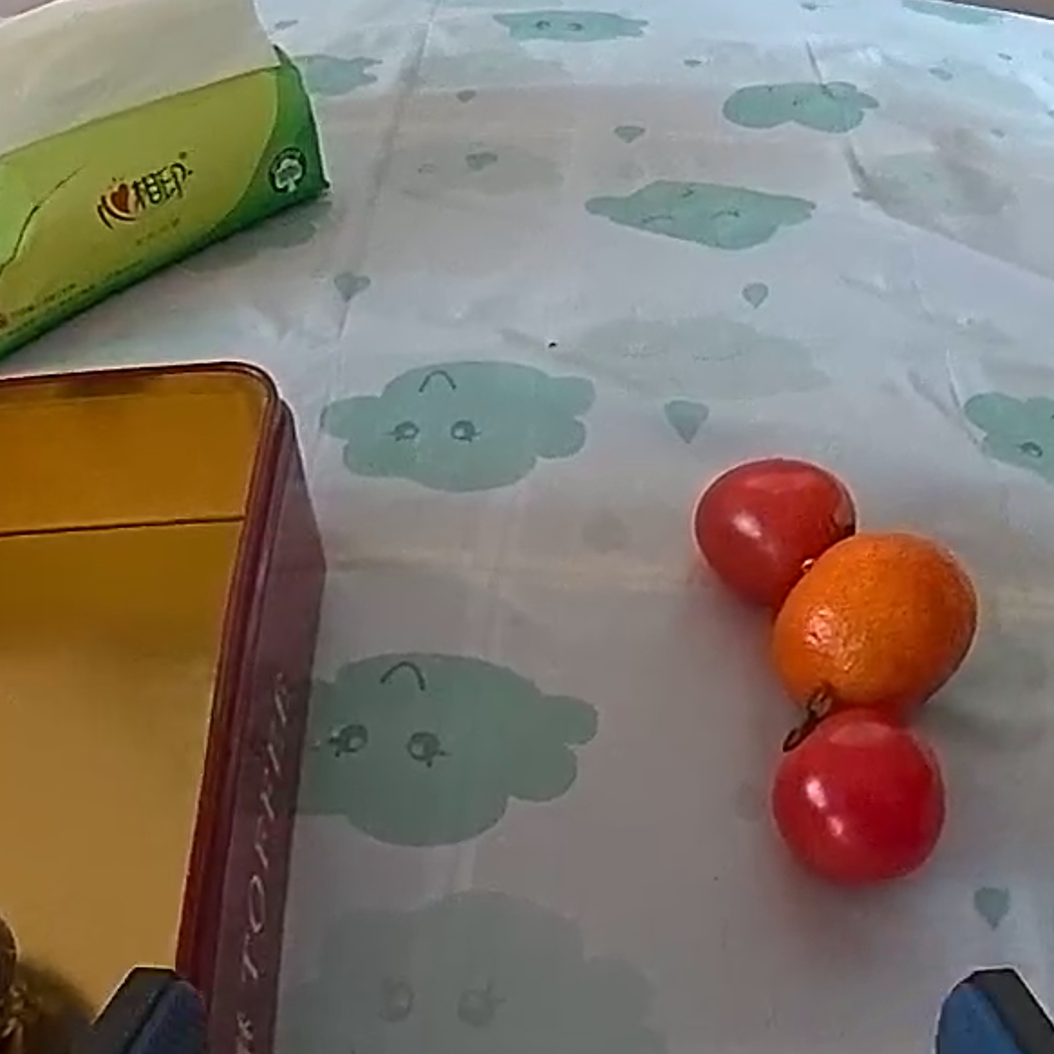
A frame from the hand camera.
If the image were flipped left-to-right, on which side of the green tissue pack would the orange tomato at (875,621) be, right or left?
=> left
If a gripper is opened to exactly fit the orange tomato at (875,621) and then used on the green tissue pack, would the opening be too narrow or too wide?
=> too narrow
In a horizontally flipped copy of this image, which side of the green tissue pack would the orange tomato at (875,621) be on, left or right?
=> left
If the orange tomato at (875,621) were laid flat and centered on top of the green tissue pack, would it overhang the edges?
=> no
